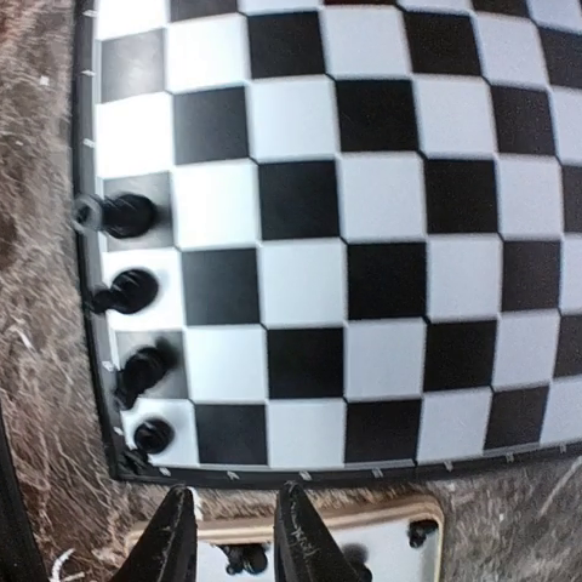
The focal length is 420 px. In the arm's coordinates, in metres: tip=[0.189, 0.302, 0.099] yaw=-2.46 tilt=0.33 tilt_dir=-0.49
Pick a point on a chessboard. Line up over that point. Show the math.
Chessboard: pixel (383, 187)
Going straight down, the gripper lands at: (259, 396)
Error right in the picture ~ 0.046 m
Error up in the picture ~ 0.082 m
Picture right, in the arm's axes = (cos(yaw), sin(yaw)) = (cos(-2.46), sin(-2.46)) = (-0.777, -0.630)
Picture up, in the arm's axes = (-sin(yaw), cos(yaw)) = (0.630, -0.777)
Move = error right * picture right + error up * picture up = 0.046 * (-0.777, -0.630) + 0.082 * (0.630, -0.777) = (0.016, -0.093) m
Target = tip + move = (0.189, 0.302) + (0.016, -0.093) = (0.205, 0.209) m
Length of the move = sqrt(0.016**2 + (-0.093)**2) = 0.094 m
Already lined up (within 0.02 m)? 0.094 >= 0.02, so no
